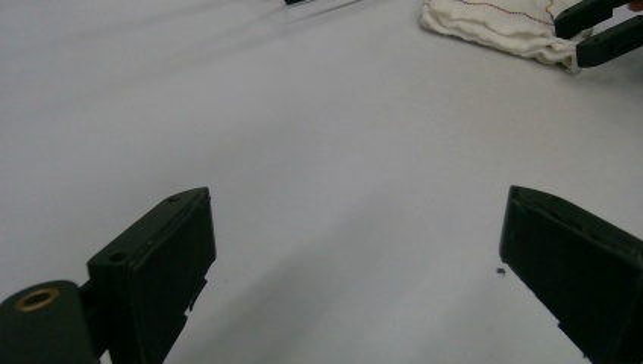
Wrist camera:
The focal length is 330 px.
The cloth at (x=493, y=23) farther than the surface at (x=297, y=269) by, in mm? A rough figure will do. Write numbers in words.
=> One hundred twenty-four millimetres.
